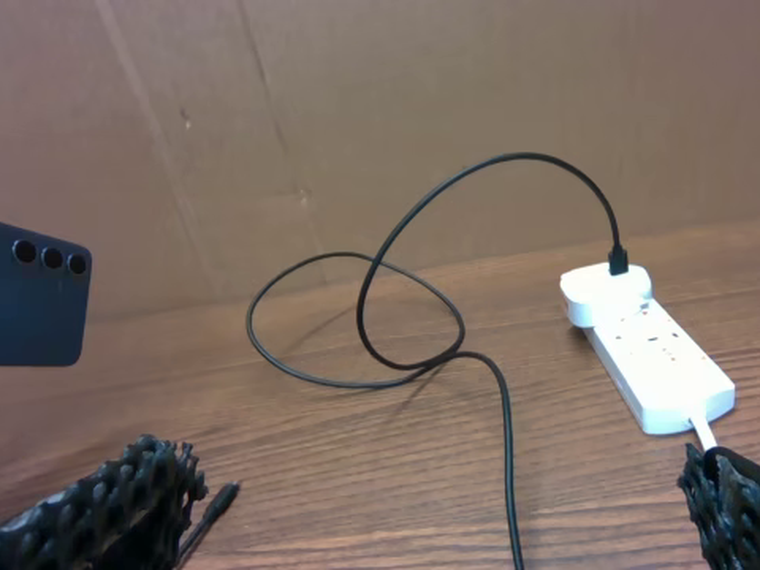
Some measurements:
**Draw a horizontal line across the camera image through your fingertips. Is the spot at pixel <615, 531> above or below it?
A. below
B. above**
A

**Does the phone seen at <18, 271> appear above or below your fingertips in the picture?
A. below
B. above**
B

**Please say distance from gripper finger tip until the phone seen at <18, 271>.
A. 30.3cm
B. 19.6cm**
A

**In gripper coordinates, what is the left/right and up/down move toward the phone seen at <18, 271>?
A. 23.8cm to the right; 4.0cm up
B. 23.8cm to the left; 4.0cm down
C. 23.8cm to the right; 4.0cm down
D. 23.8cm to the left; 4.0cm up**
B

